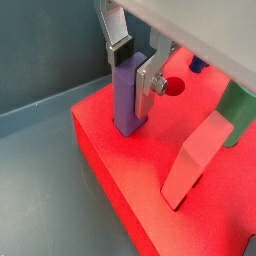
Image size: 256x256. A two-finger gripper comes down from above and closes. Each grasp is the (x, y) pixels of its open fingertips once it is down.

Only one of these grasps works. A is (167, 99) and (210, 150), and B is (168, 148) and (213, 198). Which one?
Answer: B

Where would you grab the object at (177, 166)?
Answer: [[173, 145], [214, 189]]

